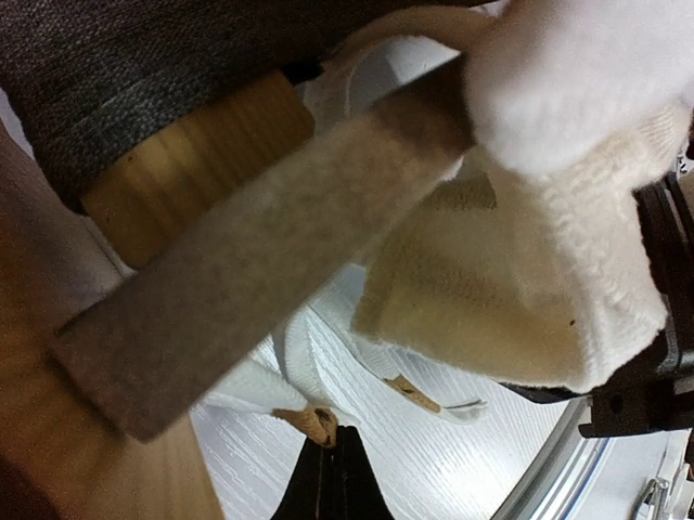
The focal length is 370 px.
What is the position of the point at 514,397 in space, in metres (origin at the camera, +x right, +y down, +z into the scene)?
(0.108, 0.087, 0.195)

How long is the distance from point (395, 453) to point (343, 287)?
0.083m

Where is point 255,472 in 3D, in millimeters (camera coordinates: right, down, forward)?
(-31, 84, 122)

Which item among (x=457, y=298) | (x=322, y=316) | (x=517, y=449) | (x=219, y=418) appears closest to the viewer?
(x=457, y=298)

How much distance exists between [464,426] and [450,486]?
1.48 inches

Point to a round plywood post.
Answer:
[190,173]

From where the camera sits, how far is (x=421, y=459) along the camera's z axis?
0.521 ft

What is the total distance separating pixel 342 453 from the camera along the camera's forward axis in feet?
0.256

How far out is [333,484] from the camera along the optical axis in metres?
0.067

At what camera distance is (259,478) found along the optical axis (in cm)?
12.2

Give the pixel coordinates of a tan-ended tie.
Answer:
[313, 416]

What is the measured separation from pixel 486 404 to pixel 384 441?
7.0cm

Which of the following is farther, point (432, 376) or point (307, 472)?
point (432, 376)

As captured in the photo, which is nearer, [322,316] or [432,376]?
[322,316]

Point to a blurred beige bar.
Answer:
[272,255]

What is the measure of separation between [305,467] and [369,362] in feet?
0.255

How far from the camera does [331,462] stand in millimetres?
75

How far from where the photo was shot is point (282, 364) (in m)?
0.138

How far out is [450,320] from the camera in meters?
0.079

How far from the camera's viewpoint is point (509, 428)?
0.193 m
